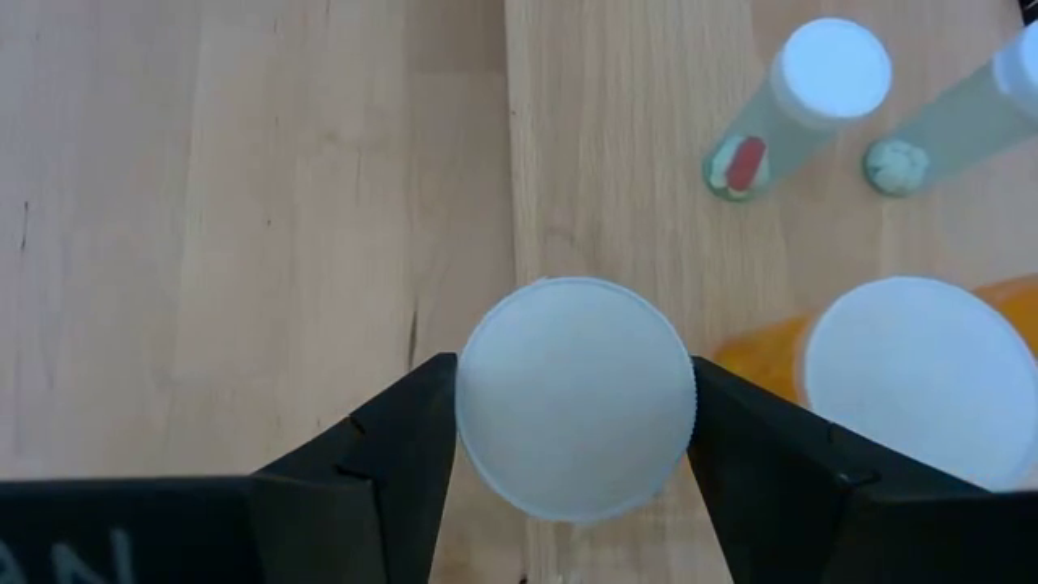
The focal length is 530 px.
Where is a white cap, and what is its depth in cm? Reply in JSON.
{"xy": [574, 399], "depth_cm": 9.6}
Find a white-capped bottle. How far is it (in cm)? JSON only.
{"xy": [823, 90], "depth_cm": 12.3}
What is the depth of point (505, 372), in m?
0.099
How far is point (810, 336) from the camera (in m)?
0.110
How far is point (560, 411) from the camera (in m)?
0.096
